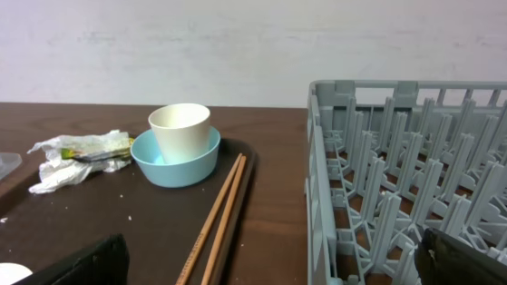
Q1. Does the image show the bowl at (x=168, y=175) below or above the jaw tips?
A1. Above

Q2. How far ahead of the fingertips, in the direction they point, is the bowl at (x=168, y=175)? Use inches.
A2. 9.7 in

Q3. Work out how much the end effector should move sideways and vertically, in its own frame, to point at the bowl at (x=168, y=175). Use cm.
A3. Left by 12.5 cm, down by 11.1 cm

